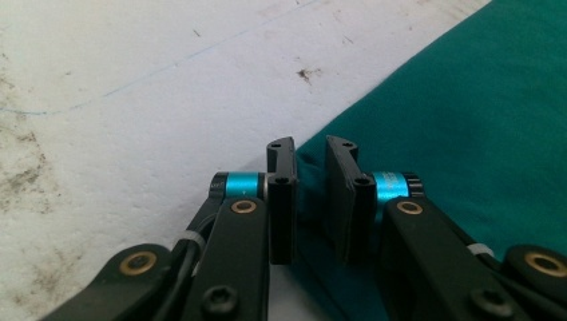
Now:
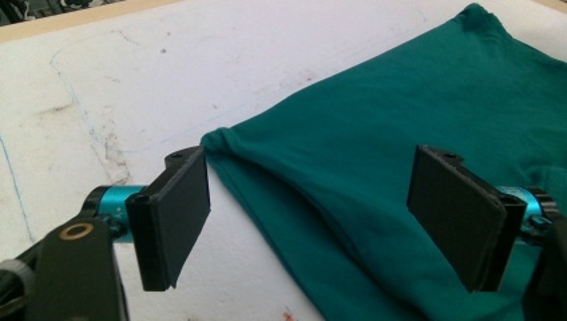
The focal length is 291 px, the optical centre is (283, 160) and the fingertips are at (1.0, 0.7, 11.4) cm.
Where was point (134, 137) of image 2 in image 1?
[50, 84]
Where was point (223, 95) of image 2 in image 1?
[210, 14]
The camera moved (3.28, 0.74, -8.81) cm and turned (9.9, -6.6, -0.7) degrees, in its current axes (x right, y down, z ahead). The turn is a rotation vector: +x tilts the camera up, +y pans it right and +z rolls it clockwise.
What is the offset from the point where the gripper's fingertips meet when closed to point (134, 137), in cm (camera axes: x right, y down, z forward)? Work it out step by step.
In image 1: (50, 84)
Lens distortion: small
Corrected for the turn = (50, 84) rotated by (-9.9, 6.6, 0.7) degrees = (107, 137)
Shift in x = 107 - 134 = -27 px
Pixels from centre = 107 - 283 = -176 px
Depth = (focal length * move right - pixels from centre * move ahead) / shift = (291 * 3.28 - (-176) * (-8.81)) / (-27) = (954.48 - 1550.56) / (-27) = -596.08 / (-27) = 22.1 cm
Right of the camera = (x - centre x) * depth / focal length = (134 - 283) * 22.1 / 291 = -11.3 cm
Down from the camera = (y - centre y) * depth / focal length = (137 - 160) * 22.1 / 291 = -1.7 cm
Offset = (right, down, depth) - fingertips = (-11.3, -1.7, 22.1) - (1.0, 0.7, 11.4) = (-12.3, -2.4, 10.7) cm
If I closed now, would that point be between the fingertips? no
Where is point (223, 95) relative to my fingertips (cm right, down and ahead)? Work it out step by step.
In image 1: (210, 14)
Lens distortion: small
Corrected for the turn = (210, 14) rotated by (-9.9, 6.6, 0.7) degrees = (250, 74)
Shift in x = 250 - 223 = 27 px
Pixels from centre = 250 - 283 = -33 px
Depth = (focal length * move right - pixels from centre * move ahead) / shift = (291 * 3.28 - (-33) * (-8.81)) / 27 = (954.48 - 290.73) / 27 = 663.75 / 27 = 24.6 cm
Right of the camera = (x - centre x) * depth / focal length = (223 - 283) * 24.6 / 291 = -5.1 cm
Down from the camera = (y - centre y) * depth / focal length = (95 - 160) * 24.6 / 291 = -5.5 cm
Offset = (right, down, depth) - fingertips = (-5.1, -5.5, 24.6) - (1.0, 0.7, 11.4) = (-6.1, -6.2, 13.2) cm
If I closed now, would that point be between the fingertips? no
